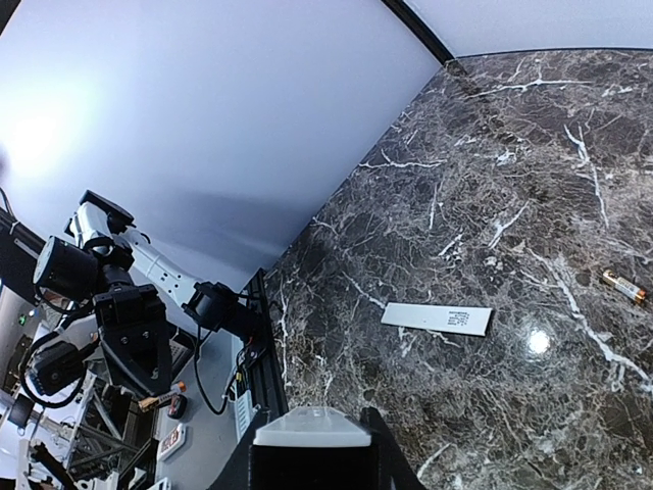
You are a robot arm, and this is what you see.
Q1. The spot at pixel <306, 350> and the thin flat white strip seen at <437, 317>: distance, in millimetres? Roughly is fine.
A1. 236 mm

Q2. From the camera, how far is the thin flat white strip seen at <437, 317>, in millimetres? Roughly is fine.
A2. 356 mm

Q3. Which is closer to the camera if you compare the spot at pixel <461, 219> and the spot at pixel <473, 410>?
A3. The spot at pixel <473, 410>

Q4. Which is farther from the spot the photo was taken from, the spot at pixel <578, 234> or the spot at pixel <347, 66>?
A4. The spot at pixel <347, 66>

Q5. Who's closer to the camera, the spot at pixel <538, 276> or the spot at pixel <454, 214>?
A5. The spot at pixel <538, 276>

Q6. Camera distance of the spot at pixel <306, 350>, in millimetres? Roughly is fine.
A6. 522 mm

